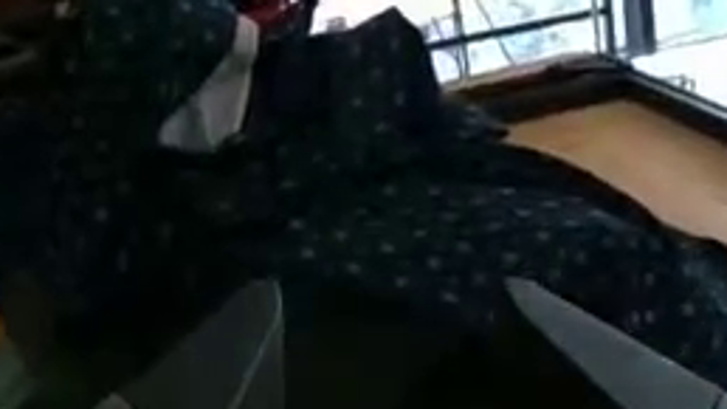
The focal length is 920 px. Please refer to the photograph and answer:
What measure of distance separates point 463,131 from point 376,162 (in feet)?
0.190

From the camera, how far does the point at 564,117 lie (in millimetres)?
805

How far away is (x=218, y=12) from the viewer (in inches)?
15.46

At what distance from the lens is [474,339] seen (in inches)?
13.44

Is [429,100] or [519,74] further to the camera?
[519,74]

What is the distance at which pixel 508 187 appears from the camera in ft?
1.287

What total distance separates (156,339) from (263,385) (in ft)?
1.114

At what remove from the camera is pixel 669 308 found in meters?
0.367

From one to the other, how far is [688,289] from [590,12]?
137.07 inches

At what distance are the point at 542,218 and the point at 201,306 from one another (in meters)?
0.146

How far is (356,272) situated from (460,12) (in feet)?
11.057

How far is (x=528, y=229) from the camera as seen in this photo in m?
0.364

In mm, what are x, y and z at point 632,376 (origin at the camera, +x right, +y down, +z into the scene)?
(23, 15, 81)

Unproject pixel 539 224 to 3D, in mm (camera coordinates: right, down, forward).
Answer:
(69, 7, 367)

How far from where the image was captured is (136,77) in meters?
0.388

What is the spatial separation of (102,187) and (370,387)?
144mm

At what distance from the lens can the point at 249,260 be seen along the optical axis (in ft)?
1.192

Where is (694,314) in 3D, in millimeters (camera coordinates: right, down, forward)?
(130, 43, 369)

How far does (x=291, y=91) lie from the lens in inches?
15.91

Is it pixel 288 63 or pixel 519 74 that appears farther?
pixel 519 74
